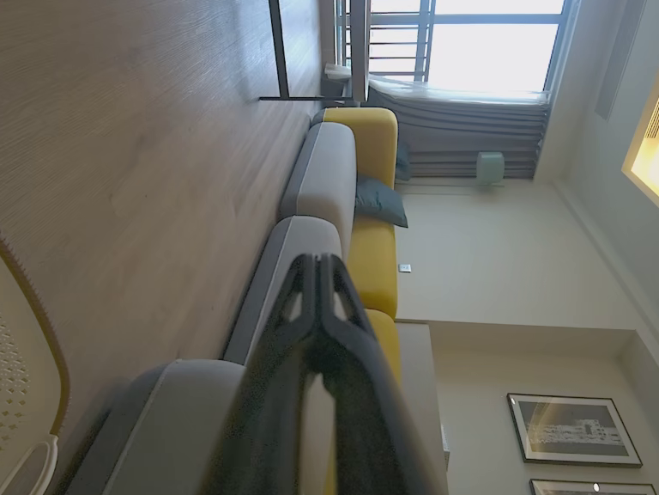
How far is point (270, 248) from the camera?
175.5 cm

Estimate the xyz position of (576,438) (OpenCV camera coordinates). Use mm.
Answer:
(1260, 977, 2192)

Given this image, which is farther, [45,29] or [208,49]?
[208,49]

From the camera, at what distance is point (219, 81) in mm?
1275

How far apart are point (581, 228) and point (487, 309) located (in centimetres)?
120.5

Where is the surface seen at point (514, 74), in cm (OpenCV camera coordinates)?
(158.6, -148.8, 347.3)

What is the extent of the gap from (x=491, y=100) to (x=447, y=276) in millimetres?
1624

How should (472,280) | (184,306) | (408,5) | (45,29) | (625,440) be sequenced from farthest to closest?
(408,5)
(472,280)
(625,440)
(184,306)
(45,29)

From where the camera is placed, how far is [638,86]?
2672 mm

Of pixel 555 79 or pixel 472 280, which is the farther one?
pixel 555 79

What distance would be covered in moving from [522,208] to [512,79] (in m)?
1.128

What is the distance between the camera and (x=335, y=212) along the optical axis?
2.055 metres

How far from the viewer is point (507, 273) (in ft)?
9.332

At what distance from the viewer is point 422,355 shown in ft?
7.770

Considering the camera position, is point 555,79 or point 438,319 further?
point 555,79

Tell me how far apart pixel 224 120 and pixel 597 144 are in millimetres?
3031

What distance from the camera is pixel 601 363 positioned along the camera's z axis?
2546 mm

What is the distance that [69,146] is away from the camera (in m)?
0.672

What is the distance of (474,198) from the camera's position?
11.808ft

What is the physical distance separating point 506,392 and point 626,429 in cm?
60.5

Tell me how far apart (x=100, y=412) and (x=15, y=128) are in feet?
1.719

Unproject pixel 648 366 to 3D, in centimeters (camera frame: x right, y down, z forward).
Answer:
(171.8, 64.3, 227.1)

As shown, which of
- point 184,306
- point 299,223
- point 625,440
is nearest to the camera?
point 184,306
